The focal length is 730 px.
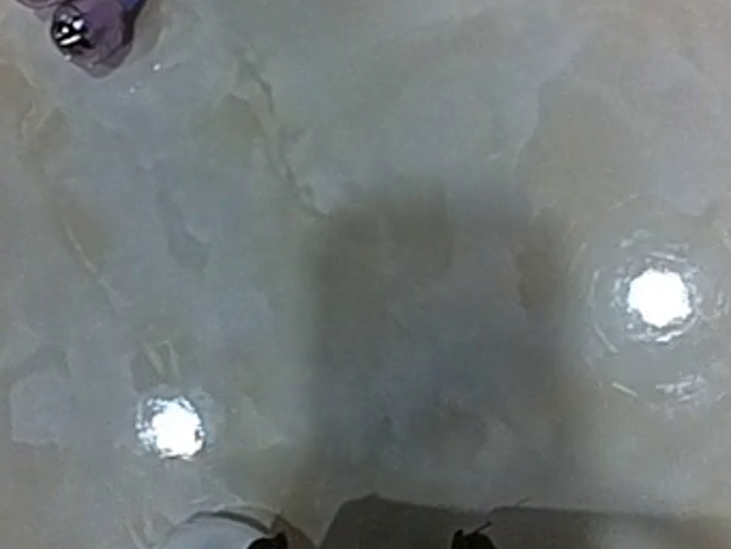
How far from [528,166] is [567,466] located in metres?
0.043

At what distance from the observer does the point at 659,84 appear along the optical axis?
99 millimetres

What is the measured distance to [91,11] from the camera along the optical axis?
0.112 m

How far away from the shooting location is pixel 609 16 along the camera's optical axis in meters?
0.101

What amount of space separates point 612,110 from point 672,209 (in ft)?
0.055

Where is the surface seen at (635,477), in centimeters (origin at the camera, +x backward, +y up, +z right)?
(-9.7, -2.9, 3.8)

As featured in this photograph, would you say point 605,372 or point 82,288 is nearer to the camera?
point 605,372

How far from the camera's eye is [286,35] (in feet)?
0.373

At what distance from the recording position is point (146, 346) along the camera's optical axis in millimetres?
116

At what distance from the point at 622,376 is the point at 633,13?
53 millimetres

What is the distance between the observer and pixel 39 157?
0.124 meters

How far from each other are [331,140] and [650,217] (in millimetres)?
49

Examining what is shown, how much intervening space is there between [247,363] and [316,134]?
0.121 feet

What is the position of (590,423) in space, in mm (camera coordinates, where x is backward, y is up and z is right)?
(-99, -21, 31)

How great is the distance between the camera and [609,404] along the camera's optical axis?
9.8cm

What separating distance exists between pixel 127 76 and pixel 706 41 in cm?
9.6

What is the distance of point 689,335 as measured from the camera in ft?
0.315

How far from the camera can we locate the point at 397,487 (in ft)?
0.344

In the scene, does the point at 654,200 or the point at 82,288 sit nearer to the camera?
the point at 654,200

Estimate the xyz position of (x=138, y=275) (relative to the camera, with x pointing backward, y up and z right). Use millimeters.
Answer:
(-117, -1, -38)
